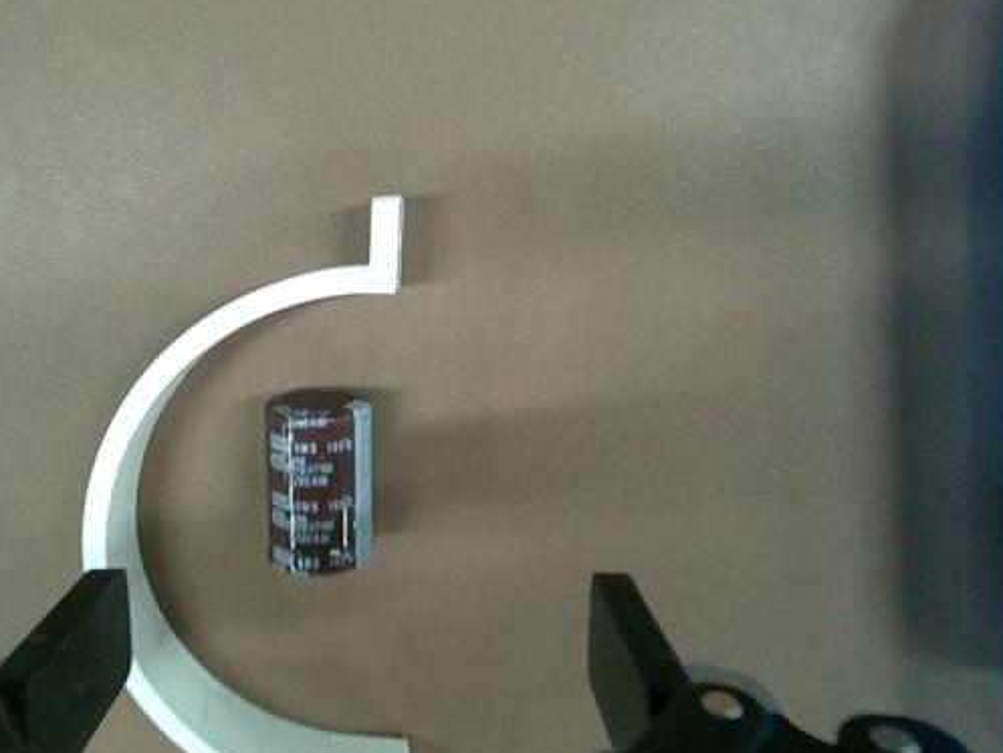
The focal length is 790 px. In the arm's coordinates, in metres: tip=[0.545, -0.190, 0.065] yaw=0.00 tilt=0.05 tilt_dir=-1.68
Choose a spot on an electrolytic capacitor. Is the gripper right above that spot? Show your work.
Electrolytic capacitor: at (317, 485)
Where the gripper would land: (371, 519)
Error right in the picture ≈ -0.014 m
Error up in the picture ≈ 0.013 m
Picture right, in the arm's axes = (cos(yaw), sin(yaw)) = (cos(0.00), sin(0.00)) = (1.000, 0.000)
Picture up, in the arm's axes = (-sin(yaw), cos(yaw)) = (0.000, 1.000)
Move = error right × picture right + error up × picture up = -0.014 × (1.000, 0.000) + 0.013 × (0.000, 1.000) = (-0.014, 0.013) m
Target = tip + move = (0.545, -0.190) + (-0.014, 0.013) = (0.531, -0.177) m
Distance to move = √((-0.014)² + 0.013²) = 0.019 m
Lined up (within 0.02 m)? 0.019 < 0.02, so yes
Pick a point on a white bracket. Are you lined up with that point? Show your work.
White bracket: at (136, 426)
Where the gripper would land: (371, 519)
Error right in the picture ≈ -0.063 m
Error up in the picture ≈ 0.028 m
Picture right, in the arm's axes = (cos(yaw), sin(yaw)) = (cos(0.00), sin(0.00)) = (1.000, 0.000)
Picture up, in the arm's axes = (-sin(yaw), cos(yaw)) = (0.000, 1.000)
Move = error right × picture right + error up × picture up = -0.063 × (1.000, 0.000) + 0.028 × (0.000, 1.000) = (-0.063, 0.028) m
Target = tip + move = (0.545, -0.190) + (-0.063, 0.028) = (0.482, -0.162) m
Distance to move = √((-0.063)² + 0.028²) = 0.069 m
Lined up (within 0.02 m)? 0.069 ≥ 0.02, so no
